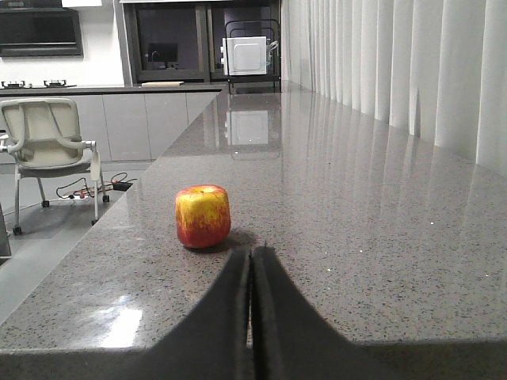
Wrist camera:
<question>How wide does the apple measure?</question>
<answer>around 0.2ft</answer>
<question>Depth-wise, which is further back, the light office chair or the apple?</question>
<answer>the light office chair</answer>
<question>From the camera's point of view, which is nearer: the grey stone counter or the white microwave?</question>
<answer>the grey stone counter</answer>
